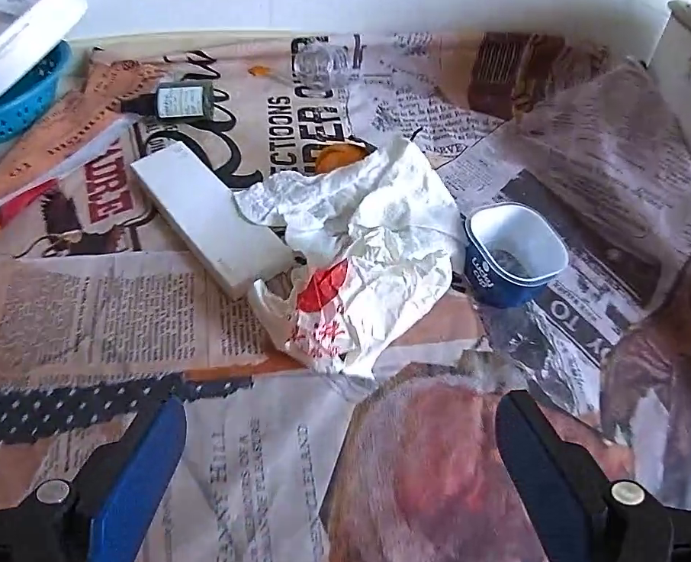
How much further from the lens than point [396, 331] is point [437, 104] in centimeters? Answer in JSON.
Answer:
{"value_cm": 19.4}
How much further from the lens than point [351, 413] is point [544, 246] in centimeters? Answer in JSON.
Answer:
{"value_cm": 5.9}
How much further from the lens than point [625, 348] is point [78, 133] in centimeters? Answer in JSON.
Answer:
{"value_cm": 6.7}
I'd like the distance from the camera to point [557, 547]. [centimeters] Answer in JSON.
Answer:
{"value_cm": 7.1}
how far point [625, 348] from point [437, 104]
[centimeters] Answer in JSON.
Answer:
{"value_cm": 30.1}
